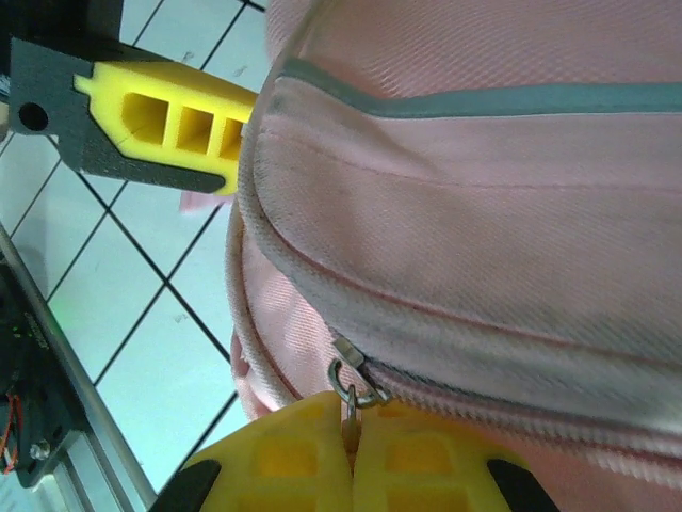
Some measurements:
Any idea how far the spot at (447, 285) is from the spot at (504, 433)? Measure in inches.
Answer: Somewhere around 1.0 in.
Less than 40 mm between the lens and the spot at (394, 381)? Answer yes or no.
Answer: No
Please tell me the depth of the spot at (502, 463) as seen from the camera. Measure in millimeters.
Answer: Depth: 61 mm.
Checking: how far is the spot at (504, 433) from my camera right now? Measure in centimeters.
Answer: It's roughly 6.8 cm from the lens.
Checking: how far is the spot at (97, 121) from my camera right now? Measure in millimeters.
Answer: Close to 101 mm.
